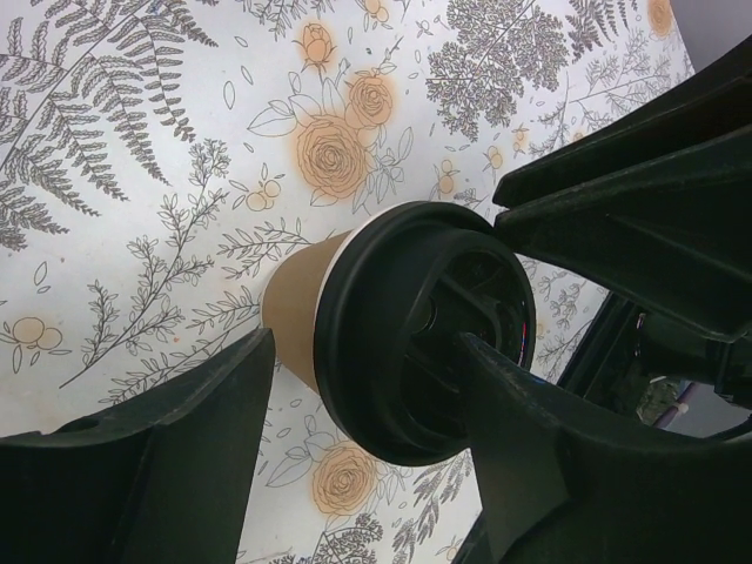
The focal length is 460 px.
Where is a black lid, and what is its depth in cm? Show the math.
Location: (427, 275)
Edges: (341, 426), (493, 236)
Size in pixels = √((493 - 341)² + (426 - 236)²) = 243 px
Actual size ≈ 7.4 cm
Depth = focal length · actual size / size in pixels = 460 · 7.4 / 243 = 14.0 cm
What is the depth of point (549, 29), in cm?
32.6
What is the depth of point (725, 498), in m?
0.04
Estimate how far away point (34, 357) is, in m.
0.17
